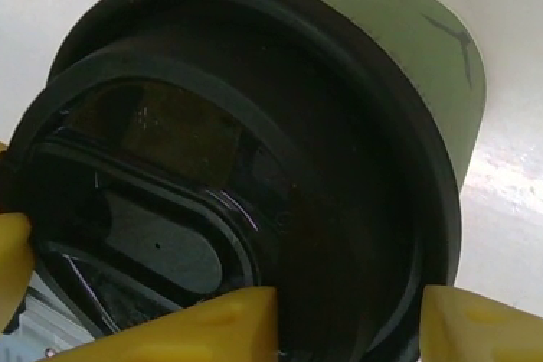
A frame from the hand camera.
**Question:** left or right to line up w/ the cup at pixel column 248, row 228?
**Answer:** Pretty sure it's left.

